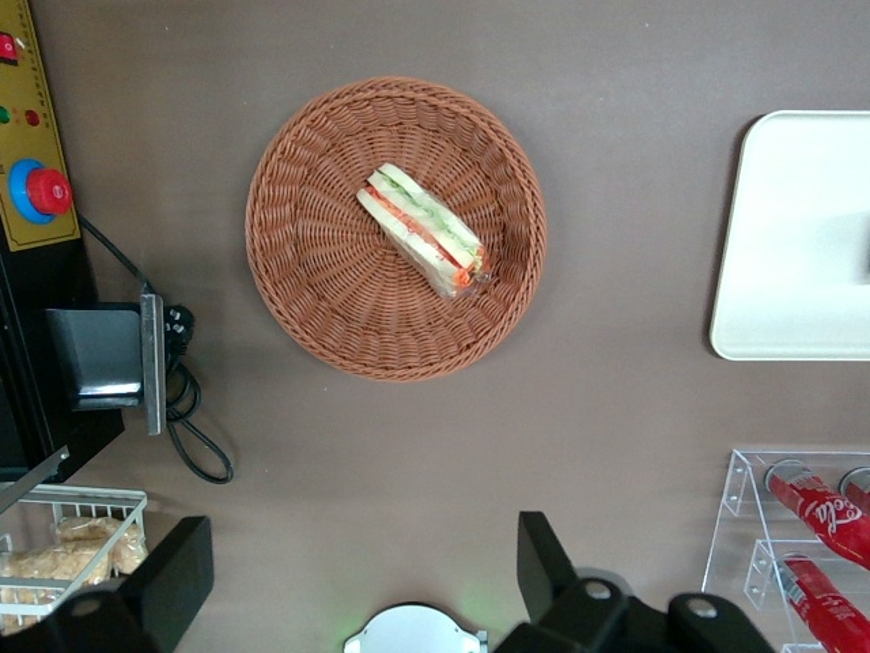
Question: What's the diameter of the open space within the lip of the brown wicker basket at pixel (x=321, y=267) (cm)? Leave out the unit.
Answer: 27.2

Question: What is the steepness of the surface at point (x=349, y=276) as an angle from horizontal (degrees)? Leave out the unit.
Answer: 1

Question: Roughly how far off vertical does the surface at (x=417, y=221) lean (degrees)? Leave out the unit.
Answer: 45

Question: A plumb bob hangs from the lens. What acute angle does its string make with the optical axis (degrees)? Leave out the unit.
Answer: 17

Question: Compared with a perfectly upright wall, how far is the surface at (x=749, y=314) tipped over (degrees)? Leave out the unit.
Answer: 89

